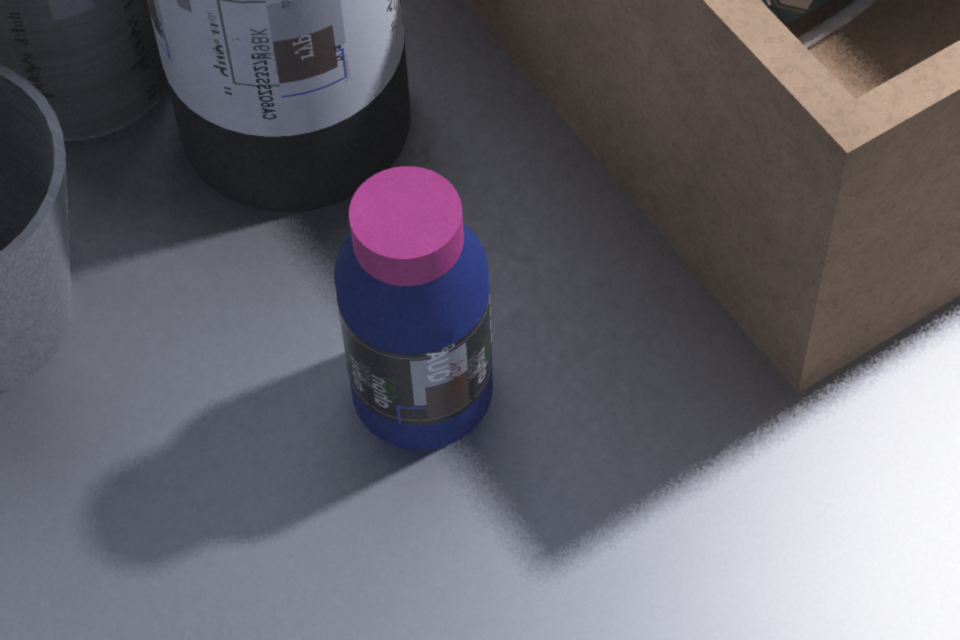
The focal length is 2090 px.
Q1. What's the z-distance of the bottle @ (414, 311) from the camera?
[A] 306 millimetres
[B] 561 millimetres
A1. B

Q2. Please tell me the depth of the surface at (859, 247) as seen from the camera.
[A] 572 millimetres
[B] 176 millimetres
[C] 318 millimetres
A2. A

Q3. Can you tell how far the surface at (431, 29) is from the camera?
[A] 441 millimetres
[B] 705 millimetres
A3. B

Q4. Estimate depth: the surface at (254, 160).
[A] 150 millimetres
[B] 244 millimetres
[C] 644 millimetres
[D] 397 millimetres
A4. C

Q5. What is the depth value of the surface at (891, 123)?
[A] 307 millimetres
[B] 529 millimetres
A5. B

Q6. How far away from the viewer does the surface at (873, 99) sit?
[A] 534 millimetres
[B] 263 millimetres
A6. A

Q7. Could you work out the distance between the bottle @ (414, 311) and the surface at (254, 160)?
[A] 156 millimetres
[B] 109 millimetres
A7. B

